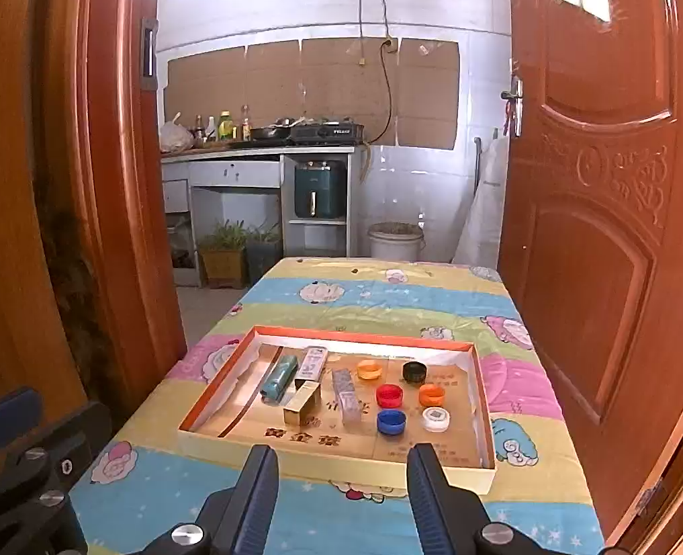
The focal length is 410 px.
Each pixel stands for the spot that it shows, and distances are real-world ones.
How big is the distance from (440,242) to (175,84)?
6.537ft

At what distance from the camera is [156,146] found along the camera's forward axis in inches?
18.84

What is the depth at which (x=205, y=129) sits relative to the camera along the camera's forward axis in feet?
7.91

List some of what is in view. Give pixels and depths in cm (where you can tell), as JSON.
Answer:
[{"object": "clear plastic case", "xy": [346, 394]}, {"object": "teal lighter", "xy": [280, 377], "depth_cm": 48.2}, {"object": "shallow cardboard box lid", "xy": [336, 466], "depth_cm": 33.2}, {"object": "gold box", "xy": [302, 405], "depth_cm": 41.7}]

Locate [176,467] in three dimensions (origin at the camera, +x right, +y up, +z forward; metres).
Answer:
(-0.165, -0.182, 0.350)

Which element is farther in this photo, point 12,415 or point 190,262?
point 190,262

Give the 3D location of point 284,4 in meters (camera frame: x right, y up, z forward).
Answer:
(-0.346, 1.712, 2.124)

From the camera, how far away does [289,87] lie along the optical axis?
2281 millimetres

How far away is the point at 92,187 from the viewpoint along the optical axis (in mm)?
381

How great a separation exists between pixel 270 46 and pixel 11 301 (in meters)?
2.42

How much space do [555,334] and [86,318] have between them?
3.283 ft

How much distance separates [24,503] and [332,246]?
2170 mm

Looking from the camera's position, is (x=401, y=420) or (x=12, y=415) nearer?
(x=12, y=415)

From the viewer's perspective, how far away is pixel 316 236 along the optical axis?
2221 mm

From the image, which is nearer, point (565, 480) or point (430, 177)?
point (565, 480)

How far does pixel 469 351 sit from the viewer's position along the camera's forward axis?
516 millimetres

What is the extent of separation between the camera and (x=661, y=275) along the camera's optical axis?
0.57m

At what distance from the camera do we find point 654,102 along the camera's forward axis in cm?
53.8
